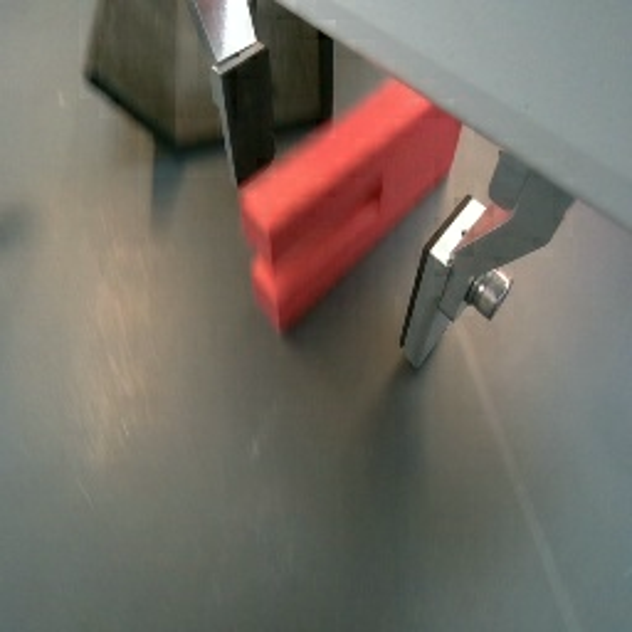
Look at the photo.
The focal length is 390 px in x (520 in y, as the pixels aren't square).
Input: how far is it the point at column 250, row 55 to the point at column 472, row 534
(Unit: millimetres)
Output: 149 millimetres
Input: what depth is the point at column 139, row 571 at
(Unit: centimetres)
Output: 10.7 centimetres
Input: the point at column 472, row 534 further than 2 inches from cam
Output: yes
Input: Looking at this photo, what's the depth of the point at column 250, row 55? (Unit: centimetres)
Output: 15.3 centimetres
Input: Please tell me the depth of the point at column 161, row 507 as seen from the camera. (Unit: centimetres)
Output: 11.5 centimetres
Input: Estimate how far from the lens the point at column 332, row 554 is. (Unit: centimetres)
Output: 10.8 centimetres
